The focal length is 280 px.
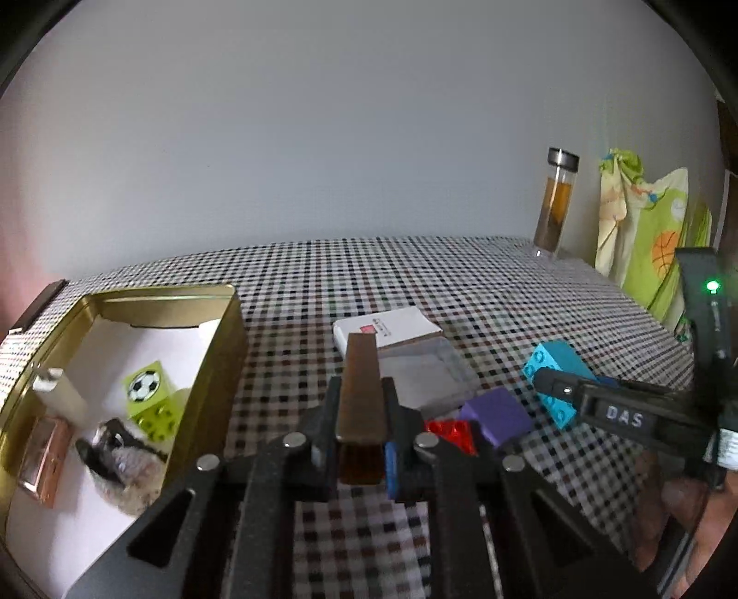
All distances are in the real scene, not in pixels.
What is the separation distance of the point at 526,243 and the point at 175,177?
0.658 metres

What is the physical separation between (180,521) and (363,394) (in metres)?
0.077

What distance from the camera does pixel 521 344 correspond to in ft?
0.797

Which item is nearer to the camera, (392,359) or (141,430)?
(141,430)

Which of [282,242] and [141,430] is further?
[282,242]

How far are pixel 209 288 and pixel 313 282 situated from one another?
0.135m

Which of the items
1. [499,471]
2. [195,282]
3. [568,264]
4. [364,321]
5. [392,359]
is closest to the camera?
[499,471]

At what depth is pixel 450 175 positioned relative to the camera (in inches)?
16.66

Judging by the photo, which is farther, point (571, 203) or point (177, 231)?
point (571, 203)

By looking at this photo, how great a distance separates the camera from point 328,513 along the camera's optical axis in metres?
0.122

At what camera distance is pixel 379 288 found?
31.5 centimetres

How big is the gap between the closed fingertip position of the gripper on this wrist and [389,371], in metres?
0.058

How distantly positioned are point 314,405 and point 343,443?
108 mm

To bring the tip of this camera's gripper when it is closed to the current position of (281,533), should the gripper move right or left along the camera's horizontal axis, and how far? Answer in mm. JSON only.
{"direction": "left", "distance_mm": 16}

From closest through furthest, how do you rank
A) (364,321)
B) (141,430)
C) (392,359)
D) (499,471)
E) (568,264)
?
(499,471), (141,430), (392,359), (364,321), (568,264)

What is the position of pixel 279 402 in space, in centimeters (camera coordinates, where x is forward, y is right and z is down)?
(18.2, -5.6, 6.0)

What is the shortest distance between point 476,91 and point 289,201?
0.372 metres

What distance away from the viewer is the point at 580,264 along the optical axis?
453mm

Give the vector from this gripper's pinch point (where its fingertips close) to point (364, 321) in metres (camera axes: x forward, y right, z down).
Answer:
(0.090, 0.003, -0.029)

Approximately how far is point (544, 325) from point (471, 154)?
32.0 cm

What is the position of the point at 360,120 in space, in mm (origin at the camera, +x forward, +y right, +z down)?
(347, 0, -288)

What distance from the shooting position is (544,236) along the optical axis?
1.440 feet

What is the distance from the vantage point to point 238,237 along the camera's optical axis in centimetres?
41.1

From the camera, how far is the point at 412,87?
32.4cm

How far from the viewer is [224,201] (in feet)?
1.221

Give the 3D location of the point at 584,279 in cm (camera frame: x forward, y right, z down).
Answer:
(39.1, 40.5, -6.4)

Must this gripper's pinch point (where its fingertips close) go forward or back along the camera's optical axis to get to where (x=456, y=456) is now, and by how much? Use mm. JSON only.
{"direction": "back", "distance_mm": 61}
